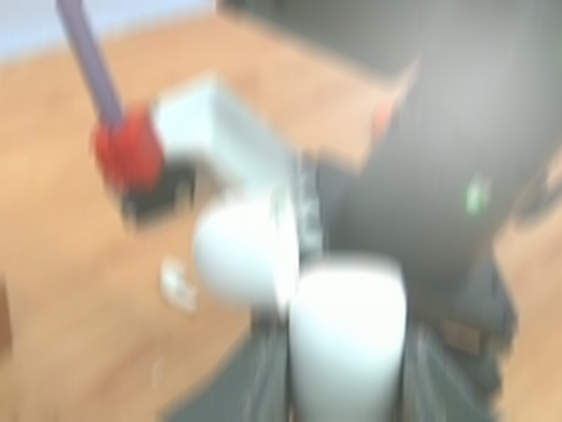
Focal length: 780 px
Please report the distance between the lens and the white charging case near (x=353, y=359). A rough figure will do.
Approximately 12 cm.
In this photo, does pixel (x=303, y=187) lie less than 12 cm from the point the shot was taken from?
No.
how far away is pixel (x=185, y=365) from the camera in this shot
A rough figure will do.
Approximately 41 cm.
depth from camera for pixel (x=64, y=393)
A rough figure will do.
Approximately 39 cm.
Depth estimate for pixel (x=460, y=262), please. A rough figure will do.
Approximately 26 cm.
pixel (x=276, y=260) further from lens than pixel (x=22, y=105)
No.
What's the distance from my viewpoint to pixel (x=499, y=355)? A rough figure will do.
Approximately 28 cm.
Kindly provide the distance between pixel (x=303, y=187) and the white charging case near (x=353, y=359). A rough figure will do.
Approximately 17 cm.
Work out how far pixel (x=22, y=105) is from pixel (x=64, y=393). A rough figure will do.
Approximately 30 cm.
